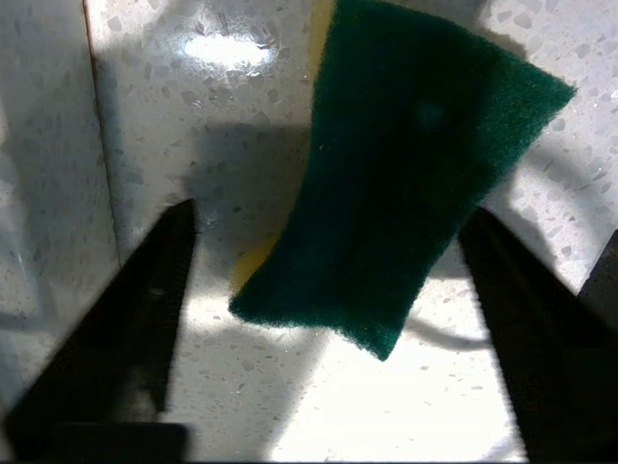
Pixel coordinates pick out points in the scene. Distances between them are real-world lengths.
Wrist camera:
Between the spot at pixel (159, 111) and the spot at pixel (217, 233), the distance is 4 cm.
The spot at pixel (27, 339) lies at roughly 11 cm from the camera.
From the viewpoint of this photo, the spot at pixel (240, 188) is 14 cm away.
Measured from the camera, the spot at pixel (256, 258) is 15 cm away.
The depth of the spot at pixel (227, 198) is 14 cm.
